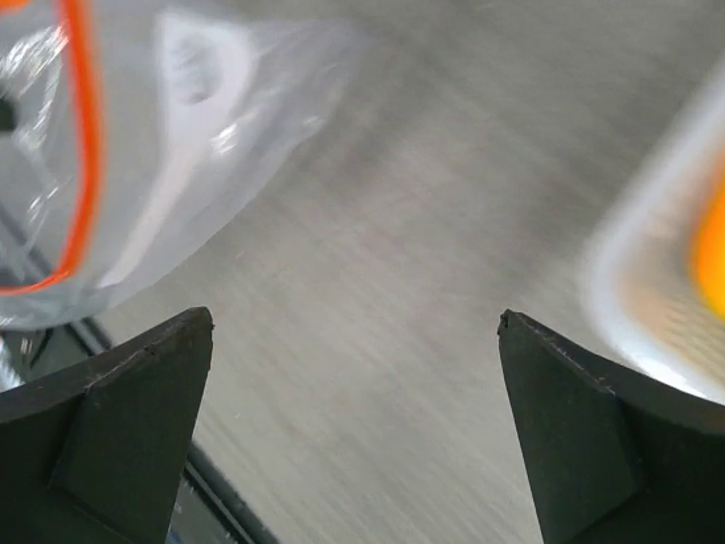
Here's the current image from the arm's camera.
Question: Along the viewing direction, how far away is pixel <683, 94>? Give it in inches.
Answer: 11.5 in

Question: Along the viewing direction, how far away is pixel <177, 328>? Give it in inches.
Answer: 4.8 in

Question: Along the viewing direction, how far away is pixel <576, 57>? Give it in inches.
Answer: 12.3 in

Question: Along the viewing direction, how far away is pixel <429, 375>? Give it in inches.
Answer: 15.0 in

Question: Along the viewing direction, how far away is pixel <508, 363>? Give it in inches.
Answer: 5.6 in

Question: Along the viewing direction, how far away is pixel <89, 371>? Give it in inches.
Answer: 3.8 in

